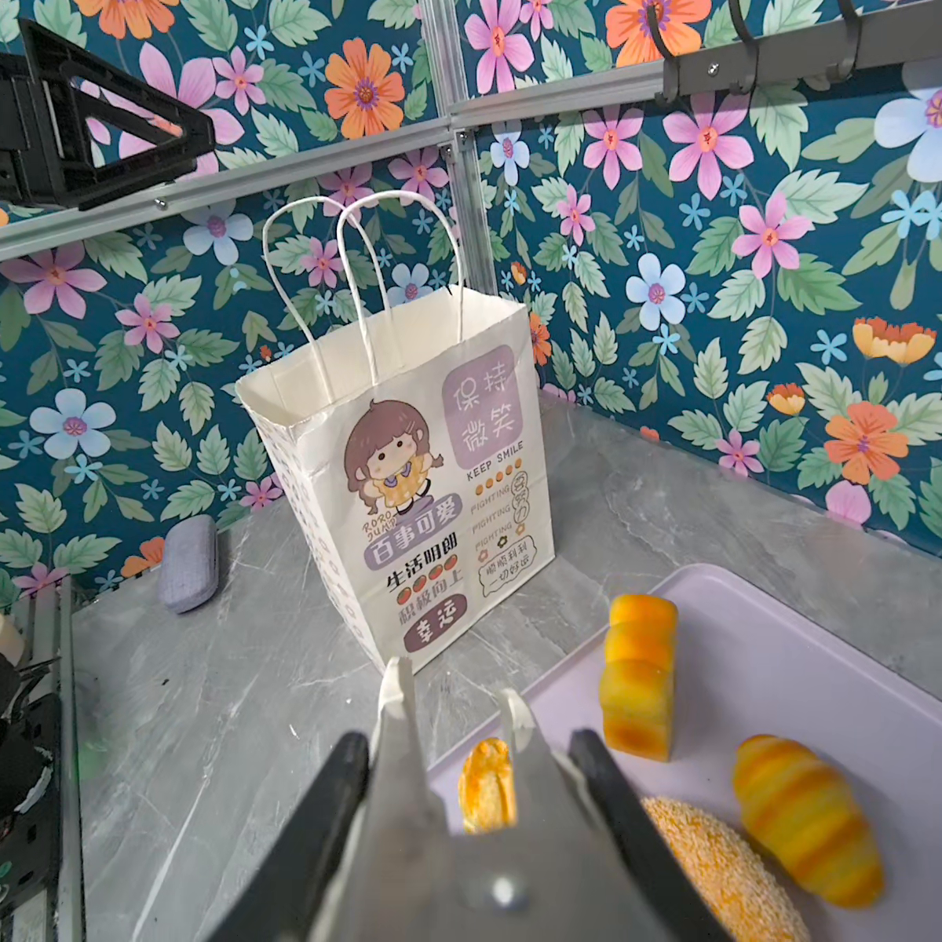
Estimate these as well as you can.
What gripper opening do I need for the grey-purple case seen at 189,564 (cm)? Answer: 7.7
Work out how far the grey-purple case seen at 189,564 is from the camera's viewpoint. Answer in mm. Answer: 648
